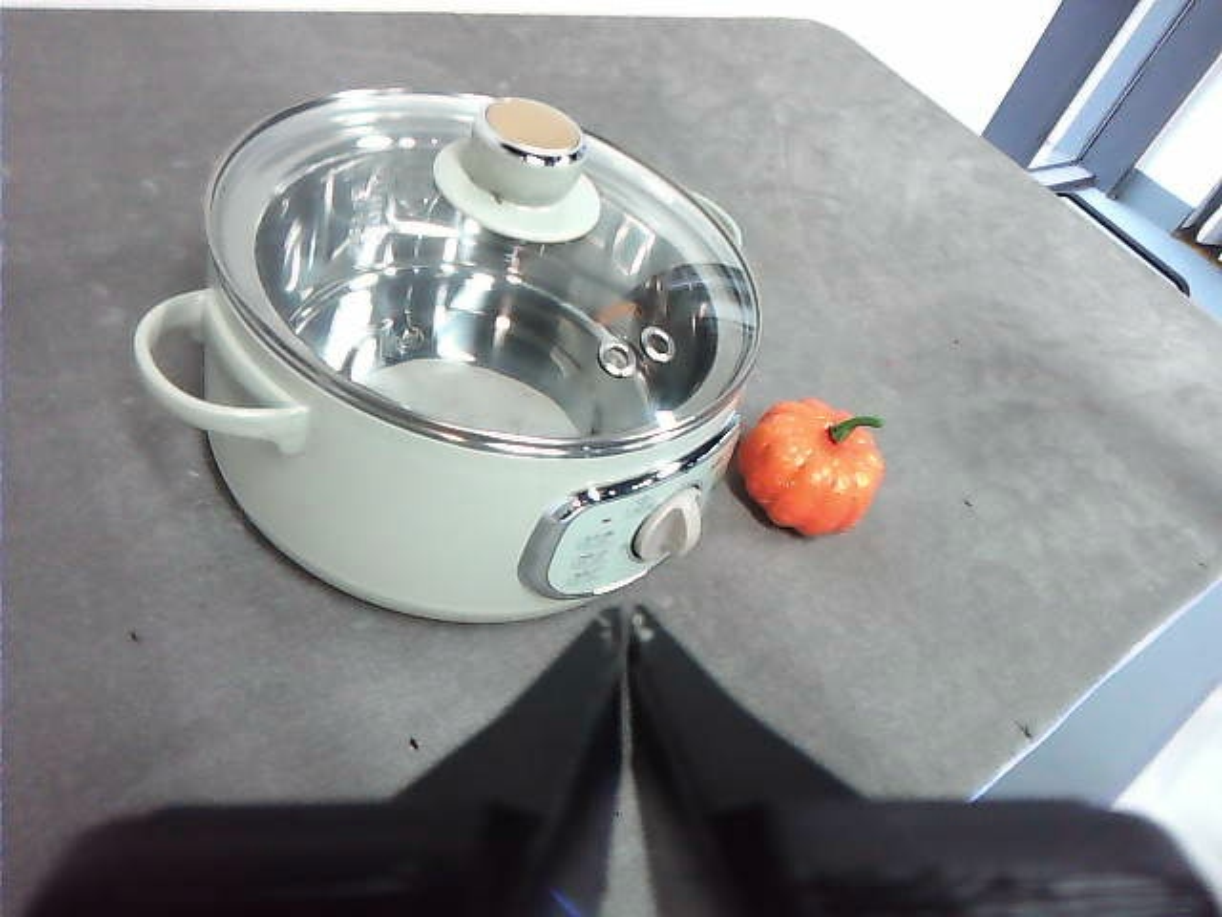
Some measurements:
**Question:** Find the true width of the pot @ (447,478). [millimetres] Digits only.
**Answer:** 226

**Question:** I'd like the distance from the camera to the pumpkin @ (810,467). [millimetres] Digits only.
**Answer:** 479

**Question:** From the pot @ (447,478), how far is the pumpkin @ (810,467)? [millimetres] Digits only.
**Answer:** 236

